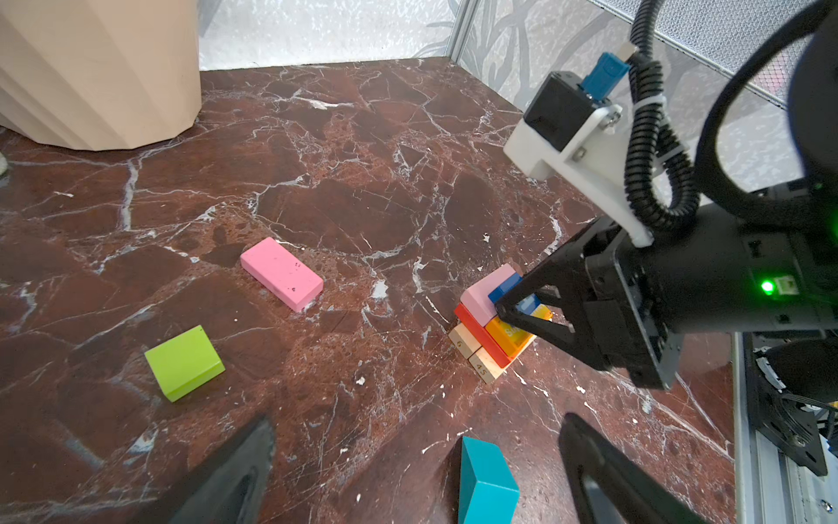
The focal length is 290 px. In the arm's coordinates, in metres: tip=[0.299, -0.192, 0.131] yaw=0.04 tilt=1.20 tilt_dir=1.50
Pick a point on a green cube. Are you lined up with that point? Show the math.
Green cube: pixel (184, 361)
Spot straight below the gripper: (361, 483)
Offset right in the picture ≈ -0.117 m
Offset up in the picture ≈ 0.054 m
Picture right, in the arm's axes = (cos(yaw), sin(yaw)) = (cos(0.04), sin(0.04)) = (0.999, 0.040)
Picture up, in the arm's axes = (-sin(yaw), cos(yaw)) = (-0.040, 0.999)
Move = offset right * picture right + offset up * picture up = -0.117 * (0.999, 0.040) + 0.054 * (-0.040, 0.999) = (-0.119, 0.049) m
Target = tip + move = (0.299, -0.192) + (-0.119, 0.049) = (0.180, -0.143) m
Length of the move = sqrt((-0.119)^2 + 0.049^2) = 0.129 m
Lined up (within 0.02 m)? 0.129 >= 0.02, so no
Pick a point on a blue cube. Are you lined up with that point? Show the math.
Blue cube: pixel (490, 492)
Spot straight below the gripper: (361, 483)
Offset right in the picture ≈ 0.075 m
Offset up in the picture ≈ -0.005 m
Picture right, in the arm's axes = (cos(yaw), sin(yaw)) = (cos(0.04), sin(0.04)) = (0.999, 0.040)
Picture up, in the arm's axes = (-sin(yaw), cos(yaw)) = (-0.040, 0.999)
Move = offset right * picture right + offset up * picture up = 0.075 * (0.999, 0.040) + (-0.005) * (-0.040, 0.999) = (0.075, -0.002) m
Target = tip + move = (0.299, -0.192) + (0.075, -0.002) = (0.374, -0.194) m
Length of the move = sqrt(0.075^2 + (-0.002)^2) = 0.075 m
Lined up (within 0.02 m)? 0.075 >= 0.02, so no
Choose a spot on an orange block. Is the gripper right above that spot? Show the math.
Orange block: pixel (513, 339)
Spot straight below the gripper: (361, 483)
Offset right in the picture ≈ 0.102 m
Offset up in the picture ≈ 0.083 m
Picture right, in the arm's axes = (cos(yaw), sin(yaw)) = (cos(0.04), sin(0.04)) = (0.999, 0.040)
Picture up, in the arm's axes = (-sin(yaw), cos(yaw)) = (-0.040, 0.999)
Move = offset right * picture right + offset up * picture up = 0.102 * (0.999, 0.040) + 0.083 * (-0.040, 0.999) = (0.099, 0.087) m
Target = tip + move = (0.299, -0.192) + (0.099, 0.087) = (0.398, -0.105) m
Length of the move = sqrt(0.099^2 + 0.087^2) = 0.132 m
Lined up (within 0.02 m)? 0.132 >= 0.02, so no
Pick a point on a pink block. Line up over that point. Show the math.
Pink block: pixel (269, 263)
Spot straight below the gripper: (361, 483)
Offset right in the picture ≈ -0.092 m
Offset up in the picture ≈ 0.132 m
Picture right, in the arm's axes = (cos(yaw), sin(yaw)) = (cos(0.04), sin(0.04)) = (0.999, 0.040)
Picture up, in the arm's axes = (-sin(yaw), cos(yaw)) = (-0.040, 0.999)
Move = offset right * picture right + offset up * picture up = -0.092 * (0.999, 0.040) + 0.132 * (-0.040, 0.999) = (-0.097, 0.128) m
Target = tip + move = (0.299, -0.192) + (-0.097, 0.128) = (0.202, -0.064) m
Length of the move = sqrt((-0.097)^2 + 0.128^2) = 0.161 m
Lined up before the move (within 0.02 m)? 0.161 >= 0.02, so no
